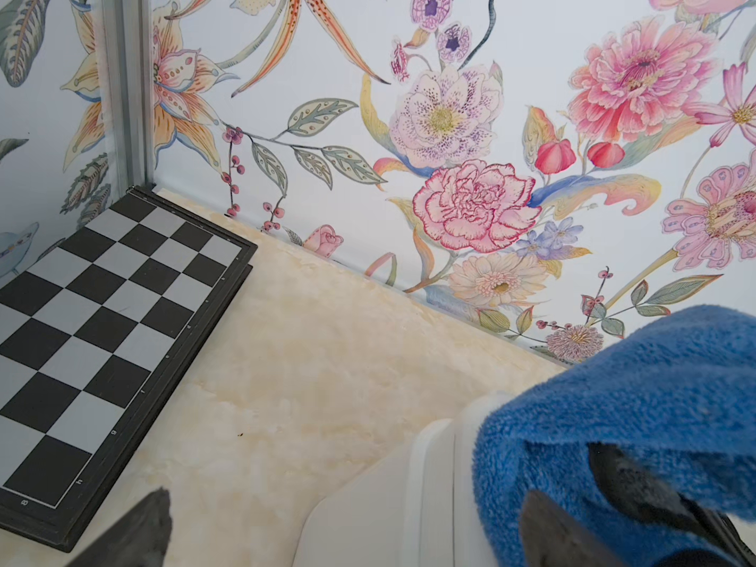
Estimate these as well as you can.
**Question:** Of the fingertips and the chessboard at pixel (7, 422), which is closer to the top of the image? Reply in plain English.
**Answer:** The chessboard at pixel (7, 422) is closer to the top edge than the fingertips.

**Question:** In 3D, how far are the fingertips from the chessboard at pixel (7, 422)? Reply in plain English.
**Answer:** Distance from the fingertips to the chessboard at pixel (7, 422): 28.8 cm.

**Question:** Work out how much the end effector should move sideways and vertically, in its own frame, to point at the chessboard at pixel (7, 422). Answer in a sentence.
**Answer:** It's 24.0 cm to the left and 9.2 cm down.

